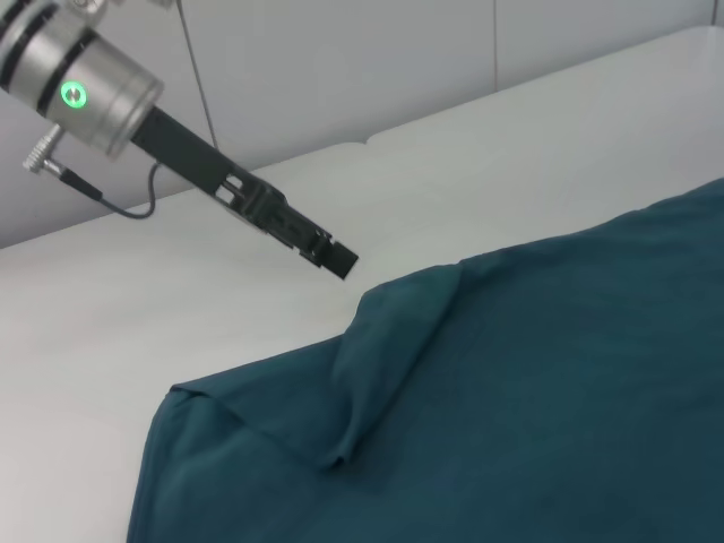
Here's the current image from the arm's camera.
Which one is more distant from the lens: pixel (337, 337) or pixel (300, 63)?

pixel (300, 63)

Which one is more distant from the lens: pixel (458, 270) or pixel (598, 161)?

pixel (598, 161)

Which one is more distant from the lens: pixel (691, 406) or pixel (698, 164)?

pixel (698, 164)

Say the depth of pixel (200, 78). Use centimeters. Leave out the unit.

69.8

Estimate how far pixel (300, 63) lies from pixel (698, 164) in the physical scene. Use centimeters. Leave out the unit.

41.5

